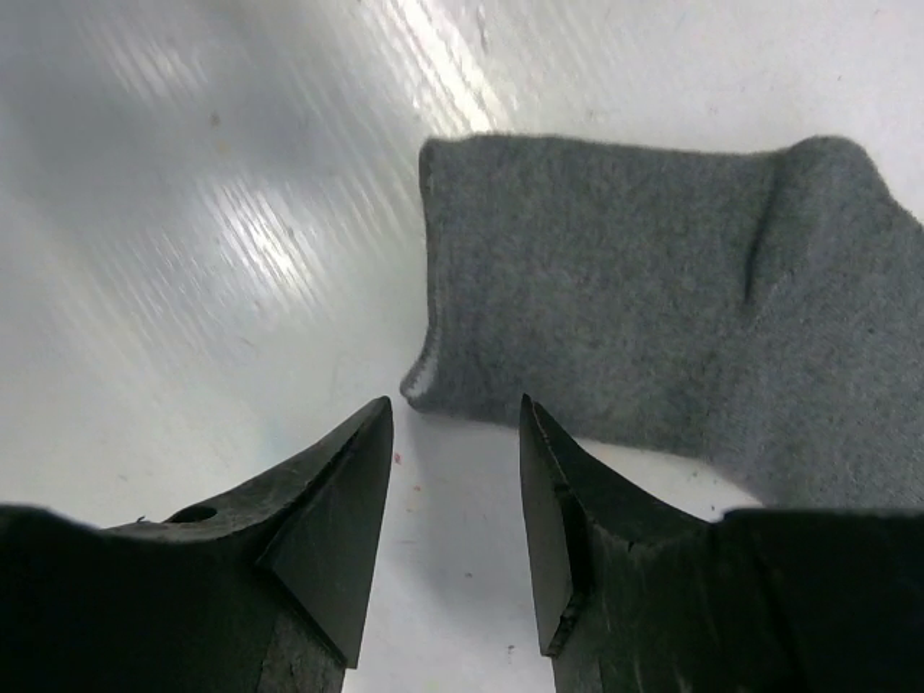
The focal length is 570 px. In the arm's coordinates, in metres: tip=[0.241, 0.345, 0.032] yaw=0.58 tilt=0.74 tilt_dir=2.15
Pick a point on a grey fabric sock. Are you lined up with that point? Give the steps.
Grey fabric sock: pixel (716, 309)
Spot straight below the gripper: (456, 396)
Error right in the image ≈ 0.077 m
Error up in the image ≈ 0.026 m
Image right, in the arm's axes = (cos(yaw), sin(yaw)) = (cos(0.58), sin(0.58)) = (0.836, 0.548)
Image up, in the arm's axes = (-sin(yaw), cos(yaw)) = (-0.548, 0.836)
Move = error right * image right + error up * image up = 0.077 * (0.836, 0.548) + 0.026 * (-0.548, 0.836) = (0.050, 0.064) m
Goal = tip + move = (0.241, 0.345) + (0.050, 0.064) = (0.291, 0.409) m
Distance to move = sqrt(0.050^2 + 0.064^2) = 0.081 m
Lined up (within 0.02 m)? 0.081 >= 0.02, so no
